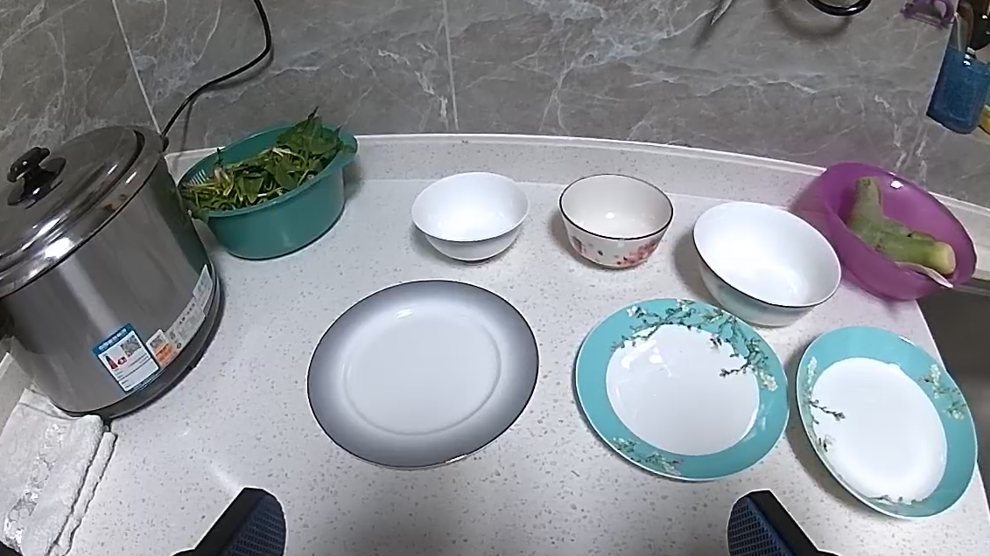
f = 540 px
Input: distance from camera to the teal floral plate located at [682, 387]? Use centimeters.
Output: About 41.8 cm from the camera.
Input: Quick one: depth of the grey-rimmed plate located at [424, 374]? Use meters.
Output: The grey-rimmed plate located at [424, 374] sits about 0.441 m away.
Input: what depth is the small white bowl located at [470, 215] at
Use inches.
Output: Estimated at 21.5 in.
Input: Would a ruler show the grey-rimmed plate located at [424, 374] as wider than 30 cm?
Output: No
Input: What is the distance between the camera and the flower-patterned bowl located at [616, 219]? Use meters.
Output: 0.535 m, roughly.
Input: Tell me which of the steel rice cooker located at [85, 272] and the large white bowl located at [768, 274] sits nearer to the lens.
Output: That's the steel rice cooker.
